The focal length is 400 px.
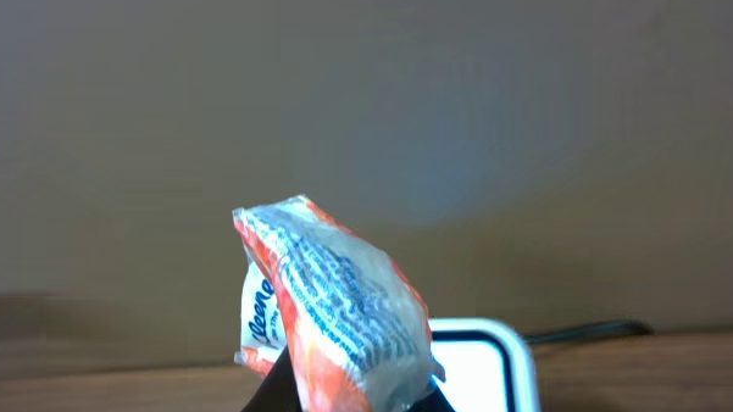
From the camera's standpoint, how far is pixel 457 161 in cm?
21.6

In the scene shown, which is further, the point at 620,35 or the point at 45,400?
the point at 45,400

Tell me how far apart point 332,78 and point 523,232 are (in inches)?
5.56

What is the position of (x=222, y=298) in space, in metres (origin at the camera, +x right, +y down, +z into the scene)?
(-0.116, 0.074, 0.314)

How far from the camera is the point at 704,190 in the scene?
0.205 metres

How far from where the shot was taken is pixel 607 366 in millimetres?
263

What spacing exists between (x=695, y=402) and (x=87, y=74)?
394mm

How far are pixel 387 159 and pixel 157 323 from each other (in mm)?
272

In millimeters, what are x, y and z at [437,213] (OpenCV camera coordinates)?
(42, 5, 238)

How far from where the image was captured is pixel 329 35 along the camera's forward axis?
0.610 feet

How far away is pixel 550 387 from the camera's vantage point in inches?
10.33

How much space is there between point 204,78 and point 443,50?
12.4cm

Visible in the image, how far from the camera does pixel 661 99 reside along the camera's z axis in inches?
7.17

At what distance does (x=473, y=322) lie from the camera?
0.217m

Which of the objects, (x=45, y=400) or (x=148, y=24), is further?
(x=45, y=400)

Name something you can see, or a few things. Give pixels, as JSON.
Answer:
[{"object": "orange-and-white packet", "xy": [336, 306]}, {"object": "white scanner", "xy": [487, 368]}]

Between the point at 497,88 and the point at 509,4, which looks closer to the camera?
the point at 509,4

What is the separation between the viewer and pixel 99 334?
0.376 meters
